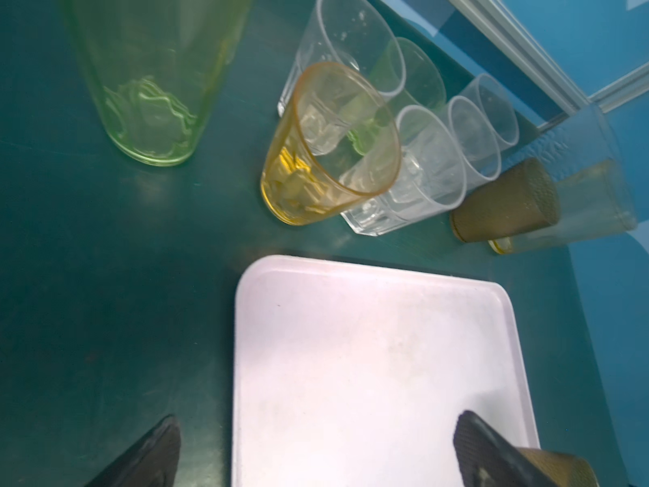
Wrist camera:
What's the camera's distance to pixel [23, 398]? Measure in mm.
129 mm
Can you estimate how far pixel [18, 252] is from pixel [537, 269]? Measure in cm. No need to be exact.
64 cm
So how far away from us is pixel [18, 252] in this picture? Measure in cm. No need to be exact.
14 cm
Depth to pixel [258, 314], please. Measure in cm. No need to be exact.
20 cm
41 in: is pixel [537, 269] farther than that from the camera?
No
